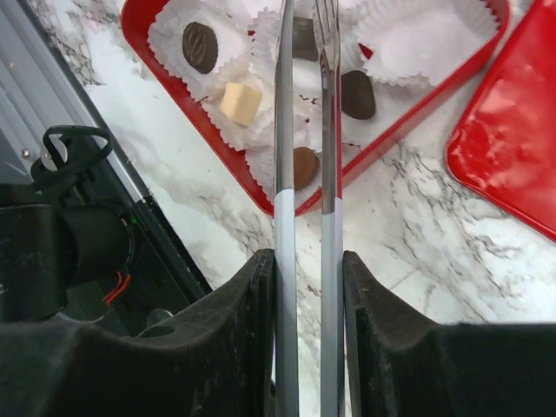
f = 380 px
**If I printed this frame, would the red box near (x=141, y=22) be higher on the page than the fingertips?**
yes

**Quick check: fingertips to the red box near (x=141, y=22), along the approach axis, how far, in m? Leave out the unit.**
0.190

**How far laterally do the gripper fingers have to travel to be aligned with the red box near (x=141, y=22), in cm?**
12.3 left

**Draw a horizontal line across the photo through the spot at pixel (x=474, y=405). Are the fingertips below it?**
no

